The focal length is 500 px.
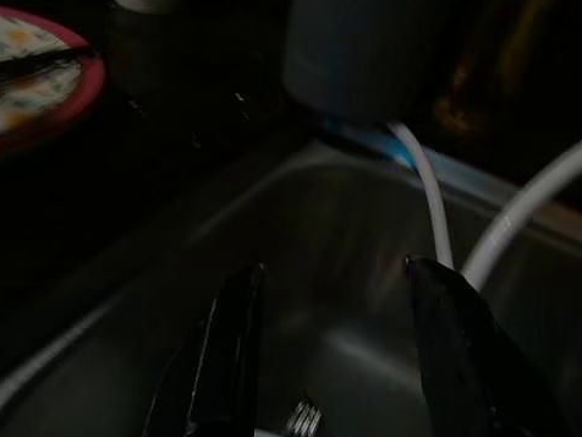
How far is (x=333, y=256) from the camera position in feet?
1.283

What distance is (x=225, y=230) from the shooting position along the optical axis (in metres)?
0.302

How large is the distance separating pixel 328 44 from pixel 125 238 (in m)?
0.193

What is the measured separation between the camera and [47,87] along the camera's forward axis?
0.920ft

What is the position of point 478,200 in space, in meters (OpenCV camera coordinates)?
(0.137, -0.014, 0.357)

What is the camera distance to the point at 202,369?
0.248 feet

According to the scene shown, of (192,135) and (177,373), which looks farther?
(192,135)

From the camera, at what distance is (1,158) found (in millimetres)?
227

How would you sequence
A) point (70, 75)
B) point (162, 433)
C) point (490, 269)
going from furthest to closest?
point (70, 75), point (490, 269), point (162, 433)

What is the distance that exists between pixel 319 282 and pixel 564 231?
0.610ft

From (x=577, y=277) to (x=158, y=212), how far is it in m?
0.287

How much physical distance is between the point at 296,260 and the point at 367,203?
0.070 m

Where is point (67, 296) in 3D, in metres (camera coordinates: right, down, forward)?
(-0.096, 0.033, 0.214)

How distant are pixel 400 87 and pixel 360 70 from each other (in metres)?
0.035

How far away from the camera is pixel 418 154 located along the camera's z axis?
14.30 inches

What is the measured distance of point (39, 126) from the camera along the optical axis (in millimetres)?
242

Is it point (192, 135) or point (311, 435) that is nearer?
point (192, 135)

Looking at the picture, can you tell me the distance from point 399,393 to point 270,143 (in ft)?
0.792

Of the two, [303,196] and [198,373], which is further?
[303,196]

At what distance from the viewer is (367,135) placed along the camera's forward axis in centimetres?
38.4

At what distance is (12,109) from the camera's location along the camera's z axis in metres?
0.259

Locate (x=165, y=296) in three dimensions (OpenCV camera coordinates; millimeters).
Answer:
(-68, 42, 269)

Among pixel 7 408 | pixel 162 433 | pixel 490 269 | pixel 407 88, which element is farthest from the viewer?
pixel 407 88
